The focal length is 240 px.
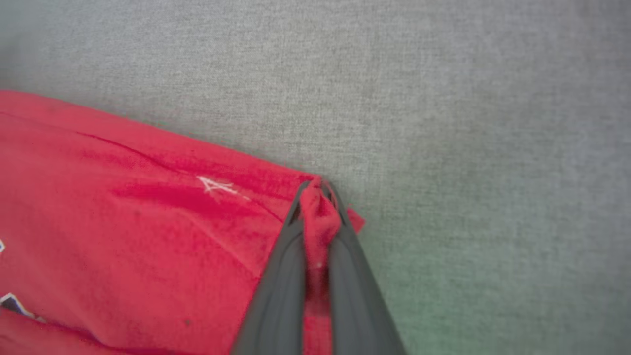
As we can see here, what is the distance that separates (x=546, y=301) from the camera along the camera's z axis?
0.284ft

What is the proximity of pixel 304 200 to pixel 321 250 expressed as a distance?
1.8cm

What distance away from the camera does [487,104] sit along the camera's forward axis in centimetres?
10.0

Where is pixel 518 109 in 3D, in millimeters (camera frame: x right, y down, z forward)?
(84, -28, 97)

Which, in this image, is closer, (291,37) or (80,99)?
(291,37)

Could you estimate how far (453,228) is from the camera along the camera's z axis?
0.315 ft

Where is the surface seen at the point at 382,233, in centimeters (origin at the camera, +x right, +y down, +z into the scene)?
(2.9, 2.4, 10.1)

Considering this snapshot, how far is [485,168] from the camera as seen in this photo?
0.096 m

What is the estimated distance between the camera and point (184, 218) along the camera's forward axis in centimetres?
11.5

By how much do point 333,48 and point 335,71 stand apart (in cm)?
1.3

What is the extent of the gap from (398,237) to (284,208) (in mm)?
49

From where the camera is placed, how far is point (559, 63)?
0.096m

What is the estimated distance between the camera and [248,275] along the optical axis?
0.344ft

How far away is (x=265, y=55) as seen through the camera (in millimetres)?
125

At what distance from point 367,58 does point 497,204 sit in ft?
0.276

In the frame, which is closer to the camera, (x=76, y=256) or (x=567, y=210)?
(x=567, y=210)

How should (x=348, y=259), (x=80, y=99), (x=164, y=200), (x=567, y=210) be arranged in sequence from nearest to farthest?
(x=348, y=259) < (x=567, y=210) < (x=164, y=200) < (x=80, y=99)
